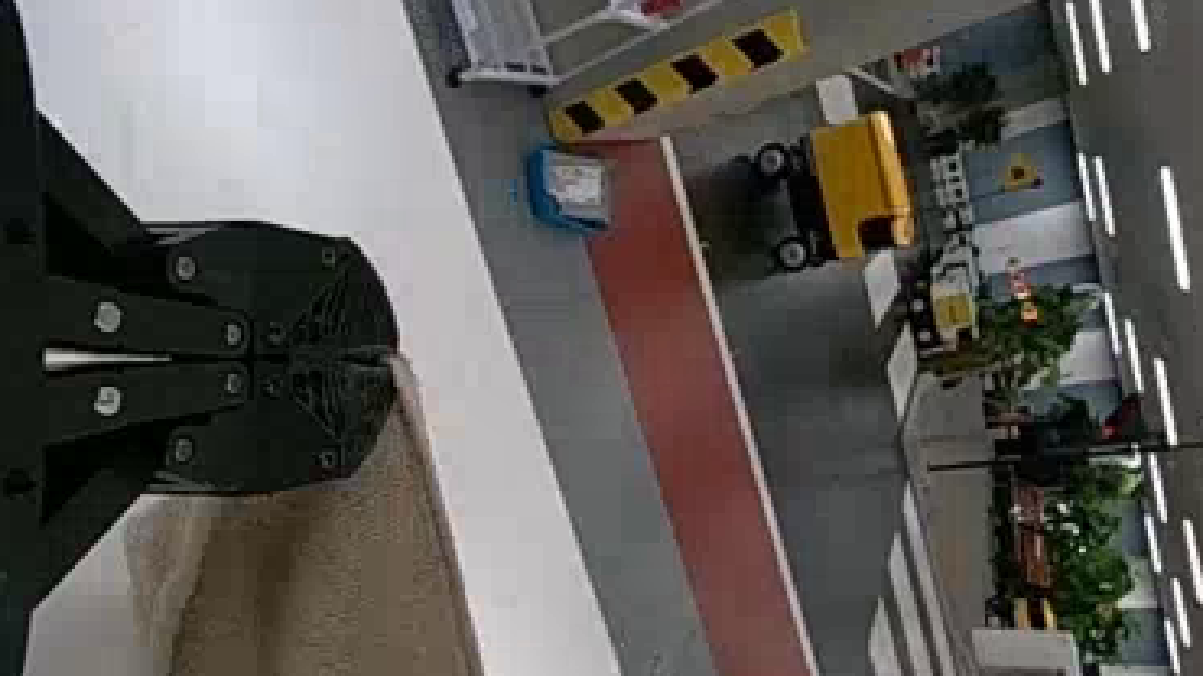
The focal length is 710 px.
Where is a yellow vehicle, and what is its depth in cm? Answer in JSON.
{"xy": [843, 173], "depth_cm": 377.5}
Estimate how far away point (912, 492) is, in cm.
631.8
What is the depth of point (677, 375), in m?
2.69
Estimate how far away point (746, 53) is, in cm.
189.2
